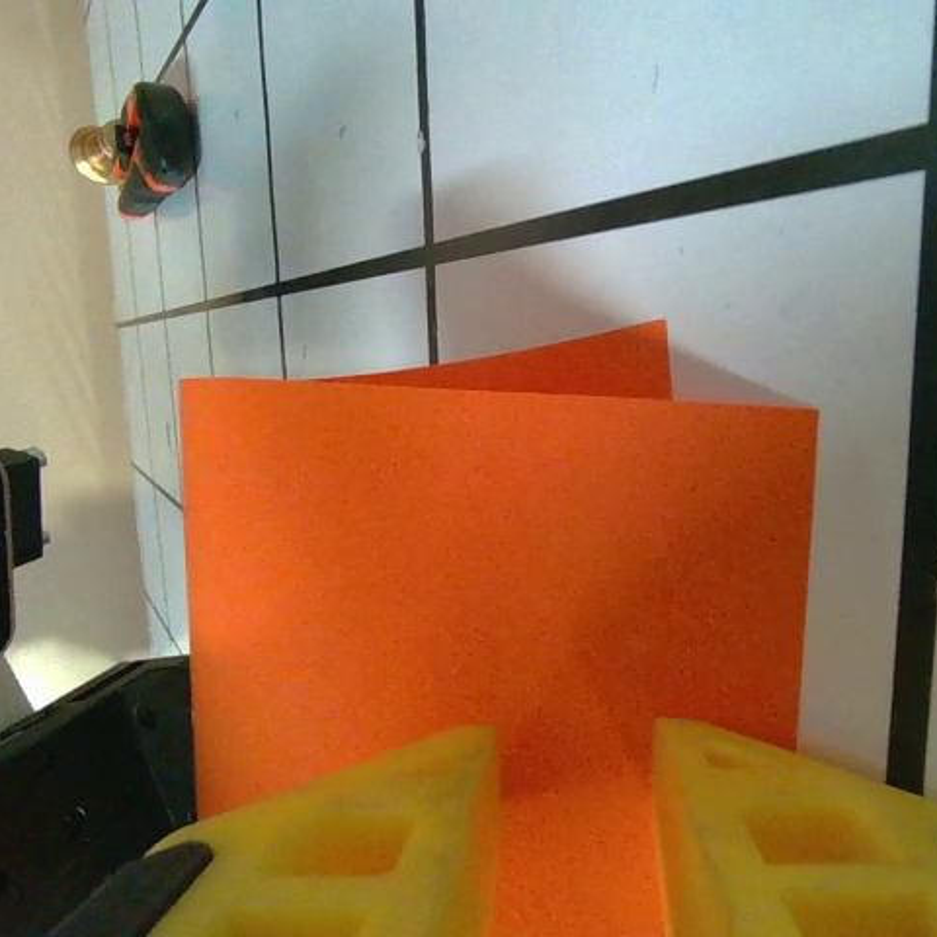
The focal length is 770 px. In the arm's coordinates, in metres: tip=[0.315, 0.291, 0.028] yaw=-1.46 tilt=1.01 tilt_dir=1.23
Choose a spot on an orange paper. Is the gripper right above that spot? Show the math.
Orange paper: at (555, 565)
Going straight down, the gripper lands at: (577, 760)
Offset right in the picture ≈ -0.003 m
Offset up in the picture ≈ 0.024 m
Picture right, in the arm's axes = (cos(yaw), sin(yaw)) = (cos(-1.46), sin(-1.46)) = (0.111, -0.994)
Picture up, in the arm's axes = (-sin(yaw), cos(yaw)) = (0.994, 0.111)
Move = offset right * picture right + offset up * picture up = -0.003 * (0.111, -0.994) + 0.024 * (0.994, 0.111) = (0.024, 0.006) m
New position = tip + move = (0.315, 0.291) + (0.024, 0.006) = (0.339, 0.297) m
Length of the move = sqrt(0.024^2 + 0.006^2) = 0.025 m
Lined up (within 0.02 m)? 0.025 >= 0.02, so no
